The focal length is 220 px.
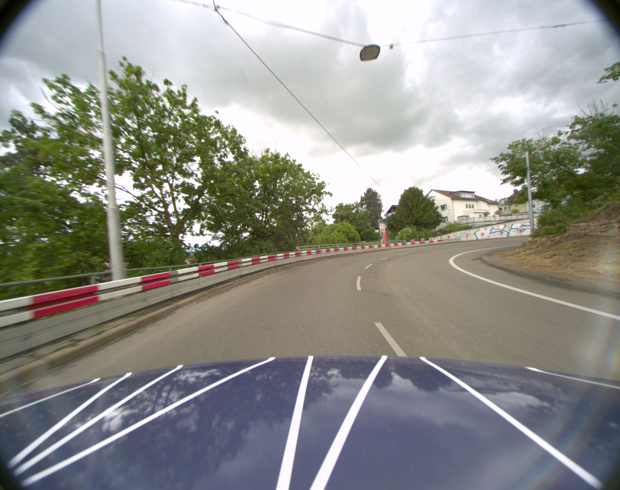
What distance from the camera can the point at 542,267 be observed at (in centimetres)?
1089

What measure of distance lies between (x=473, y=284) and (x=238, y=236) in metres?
12.2

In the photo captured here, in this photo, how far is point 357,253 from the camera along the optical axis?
26745mm

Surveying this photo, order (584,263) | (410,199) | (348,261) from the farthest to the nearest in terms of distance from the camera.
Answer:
(410,199), (348,261), (584,263)

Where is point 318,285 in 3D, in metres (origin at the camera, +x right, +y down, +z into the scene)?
(0.27, 1.54, 8.76)

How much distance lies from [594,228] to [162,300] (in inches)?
755

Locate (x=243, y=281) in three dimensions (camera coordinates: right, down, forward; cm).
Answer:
(-286, 146, 922)

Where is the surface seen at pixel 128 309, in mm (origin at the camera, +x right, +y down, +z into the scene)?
(-3763, 1274, 4486)

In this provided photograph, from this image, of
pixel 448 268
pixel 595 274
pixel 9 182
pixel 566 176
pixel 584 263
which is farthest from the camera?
pixel 566 176

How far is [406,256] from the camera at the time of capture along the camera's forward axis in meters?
22.2

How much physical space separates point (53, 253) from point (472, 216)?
58974mm

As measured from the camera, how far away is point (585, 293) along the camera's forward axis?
6.65m

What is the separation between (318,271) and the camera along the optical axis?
497 inches

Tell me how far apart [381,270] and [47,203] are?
13.5m

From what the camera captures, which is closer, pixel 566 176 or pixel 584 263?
pixel 584 263

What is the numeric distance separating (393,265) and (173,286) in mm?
13688

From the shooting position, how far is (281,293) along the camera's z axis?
24.5 ft

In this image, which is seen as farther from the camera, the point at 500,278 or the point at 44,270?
the point at 500,278

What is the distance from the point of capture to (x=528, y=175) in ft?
65.1

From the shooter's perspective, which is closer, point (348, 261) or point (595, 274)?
point (595, 274)

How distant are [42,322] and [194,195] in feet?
28.4

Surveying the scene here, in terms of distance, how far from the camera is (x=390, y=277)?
10689 millimetres

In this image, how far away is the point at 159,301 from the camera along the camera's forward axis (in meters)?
5.36
